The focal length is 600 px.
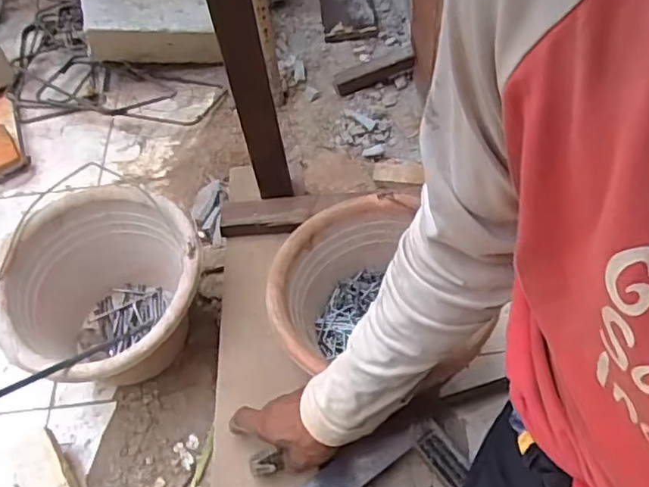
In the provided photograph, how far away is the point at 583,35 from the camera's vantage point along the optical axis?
196 mm

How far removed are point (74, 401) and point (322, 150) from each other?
55.5 cm

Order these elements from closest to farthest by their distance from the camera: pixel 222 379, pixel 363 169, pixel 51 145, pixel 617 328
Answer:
1. pixel 617 328
2. pixel 222 379
3. pixel 363 169
4. pixel 51 145

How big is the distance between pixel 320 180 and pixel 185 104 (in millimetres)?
325

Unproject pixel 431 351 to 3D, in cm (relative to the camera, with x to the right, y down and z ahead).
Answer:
(8.9, 8.9, 50.1)

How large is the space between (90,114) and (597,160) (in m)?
1.077

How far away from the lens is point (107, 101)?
3.518 feet

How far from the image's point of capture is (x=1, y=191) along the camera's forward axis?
3.402 ft

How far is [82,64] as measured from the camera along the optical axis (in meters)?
1.198

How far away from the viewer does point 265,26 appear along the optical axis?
1010 mm

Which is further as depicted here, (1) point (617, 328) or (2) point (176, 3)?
(2) point (176, 3)

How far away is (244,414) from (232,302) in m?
0.224

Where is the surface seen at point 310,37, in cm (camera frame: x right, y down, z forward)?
(-2.9, -43.6, 125.8)

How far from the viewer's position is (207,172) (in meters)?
1.034

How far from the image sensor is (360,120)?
3.600 feet

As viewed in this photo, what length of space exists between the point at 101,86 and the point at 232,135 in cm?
33.4

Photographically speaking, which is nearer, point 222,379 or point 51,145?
point 222,379

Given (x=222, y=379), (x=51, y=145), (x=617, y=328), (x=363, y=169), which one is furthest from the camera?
(x=51, y=145)

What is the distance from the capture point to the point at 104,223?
804 millimetres

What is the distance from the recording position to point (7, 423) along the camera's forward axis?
0.762 m

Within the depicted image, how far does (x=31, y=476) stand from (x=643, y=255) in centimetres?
69.4

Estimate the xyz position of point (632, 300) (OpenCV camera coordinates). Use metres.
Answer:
(0.117, 0.021, 0.226)

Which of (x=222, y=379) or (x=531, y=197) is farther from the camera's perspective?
(x=222, y=379)
